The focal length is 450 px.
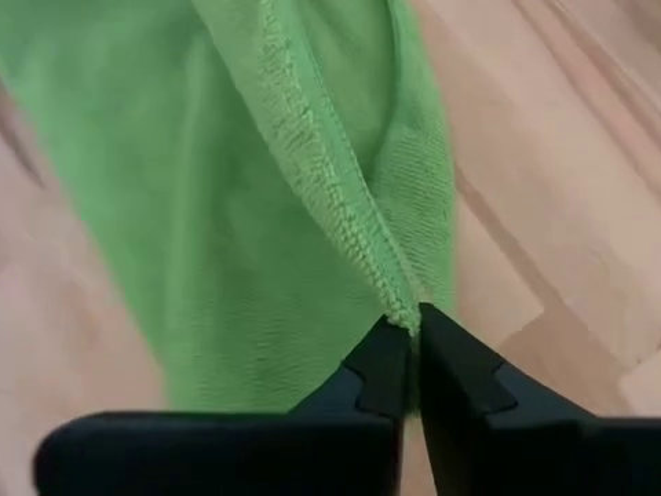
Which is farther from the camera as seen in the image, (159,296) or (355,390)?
(159,296)

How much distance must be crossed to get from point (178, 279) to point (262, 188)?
0.05 metres

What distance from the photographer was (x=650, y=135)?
17.2 centimetres

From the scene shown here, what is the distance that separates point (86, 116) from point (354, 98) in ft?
0.41

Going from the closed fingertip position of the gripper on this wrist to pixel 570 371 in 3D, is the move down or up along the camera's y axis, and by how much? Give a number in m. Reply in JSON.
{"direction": "down", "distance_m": 0.026}

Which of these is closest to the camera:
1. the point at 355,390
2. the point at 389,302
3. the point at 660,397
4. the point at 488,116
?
the point at 355,390

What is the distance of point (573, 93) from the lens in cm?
18.3

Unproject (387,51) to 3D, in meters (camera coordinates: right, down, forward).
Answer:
(0.026, -0.088, 0.199)

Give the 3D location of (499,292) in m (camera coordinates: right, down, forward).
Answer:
(0.067, 0.018, 0.170)

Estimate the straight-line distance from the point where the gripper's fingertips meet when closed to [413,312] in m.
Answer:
0.01

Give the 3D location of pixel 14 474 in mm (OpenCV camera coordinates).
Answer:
(-127, 92, 190)

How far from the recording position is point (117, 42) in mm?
219

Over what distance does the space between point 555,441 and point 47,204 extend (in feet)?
0.77

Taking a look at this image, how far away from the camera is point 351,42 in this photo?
20.4 cm

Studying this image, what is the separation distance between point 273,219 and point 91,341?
94mm

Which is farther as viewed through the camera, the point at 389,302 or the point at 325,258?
the point at 325,258

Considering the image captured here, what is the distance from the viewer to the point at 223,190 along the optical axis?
19.2 cm

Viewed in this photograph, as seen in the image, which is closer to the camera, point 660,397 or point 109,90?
point 660,397

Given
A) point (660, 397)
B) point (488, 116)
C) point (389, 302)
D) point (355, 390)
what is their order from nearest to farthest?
point (355, 390) < point (389, 302) < point (660, 397) < point (488, 116)

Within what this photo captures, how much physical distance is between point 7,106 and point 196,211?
12.3cm

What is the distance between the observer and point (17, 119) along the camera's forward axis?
23.0 centimetres

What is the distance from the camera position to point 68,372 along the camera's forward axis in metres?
0.20

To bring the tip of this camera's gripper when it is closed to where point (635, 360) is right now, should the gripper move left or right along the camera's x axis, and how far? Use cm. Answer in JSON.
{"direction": "right", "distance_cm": 9.3}

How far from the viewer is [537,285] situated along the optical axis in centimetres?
16.8

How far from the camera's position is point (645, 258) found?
162 millimetres

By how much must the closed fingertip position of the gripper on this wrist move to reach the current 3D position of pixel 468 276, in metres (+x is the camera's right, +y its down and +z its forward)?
(0.035, -0.009, 0.066)

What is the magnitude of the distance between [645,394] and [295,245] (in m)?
0.14
